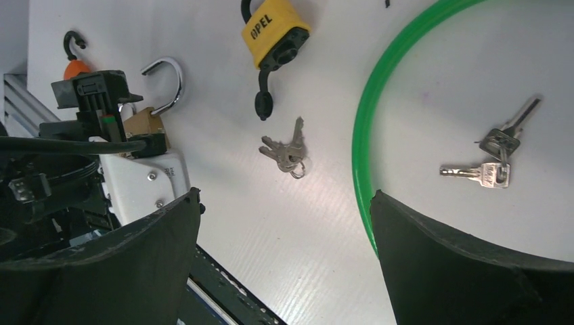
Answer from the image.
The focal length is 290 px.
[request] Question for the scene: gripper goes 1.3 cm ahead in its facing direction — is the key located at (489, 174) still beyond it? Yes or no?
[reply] Yes
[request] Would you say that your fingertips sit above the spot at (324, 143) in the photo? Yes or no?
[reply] No
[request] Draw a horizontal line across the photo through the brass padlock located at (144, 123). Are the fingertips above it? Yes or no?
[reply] No
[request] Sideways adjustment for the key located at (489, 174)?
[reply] 13.2 cm right
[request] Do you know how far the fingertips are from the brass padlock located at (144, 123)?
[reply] Roughly 24.5 cm
